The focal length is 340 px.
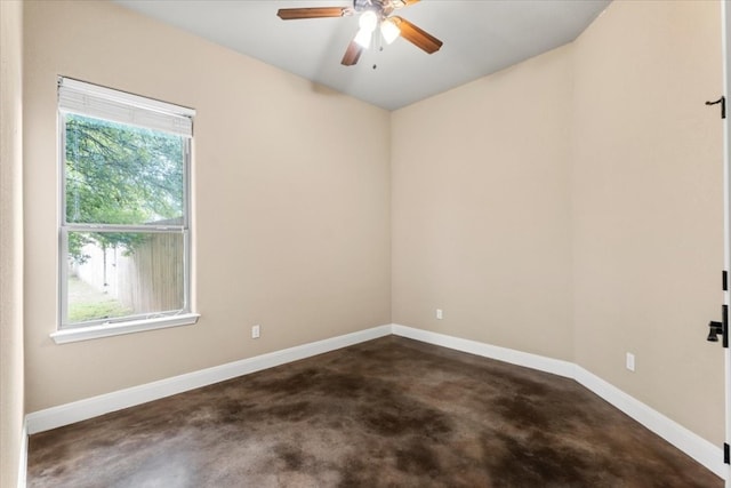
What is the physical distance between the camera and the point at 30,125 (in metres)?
2.23

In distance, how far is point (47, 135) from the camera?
2297 millimetres

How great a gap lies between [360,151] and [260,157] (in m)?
1.44

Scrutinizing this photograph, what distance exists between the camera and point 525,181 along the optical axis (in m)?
3.46

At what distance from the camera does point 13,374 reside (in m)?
1.44

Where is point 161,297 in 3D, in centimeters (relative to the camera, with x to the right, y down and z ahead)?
(-175, 46, 290)

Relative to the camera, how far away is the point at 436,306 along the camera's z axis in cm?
426

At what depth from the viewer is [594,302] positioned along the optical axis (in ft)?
9.46

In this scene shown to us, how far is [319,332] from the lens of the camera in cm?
393

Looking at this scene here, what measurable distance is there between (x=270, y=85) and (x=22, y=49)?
1855 millimetres

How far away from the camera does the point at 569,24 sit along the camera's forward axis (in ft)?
9.42

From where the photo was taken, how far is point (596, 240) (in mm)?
2855

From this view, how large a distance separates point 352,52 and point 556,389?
3.26 meters

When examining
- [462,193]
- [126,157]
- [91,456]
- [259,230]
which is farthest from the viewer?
[462,193]

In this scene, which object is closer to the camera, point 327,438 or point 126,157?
point 327,438

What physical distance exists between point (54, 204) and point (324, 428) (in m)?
2.41

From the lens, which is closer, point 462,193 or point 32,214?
point 32,214

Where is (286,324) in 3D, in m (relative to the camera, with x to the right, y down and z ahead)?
(-0.85, 0.86, 3.63)

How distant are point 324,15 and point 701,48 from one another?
2267mm

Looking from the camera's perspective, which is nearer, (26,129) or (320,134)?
(26,129)

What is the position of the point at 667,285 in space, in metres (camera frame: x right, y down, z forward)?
(1.96, 0.27, 2.19)

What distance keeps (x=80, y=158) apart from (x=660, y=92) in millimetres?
4071

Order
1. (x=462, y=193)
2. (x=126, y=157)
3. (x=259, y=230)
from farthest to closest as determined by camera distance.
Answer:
(x=462, y=193), (x=259, y=230), (x=126, y=157)
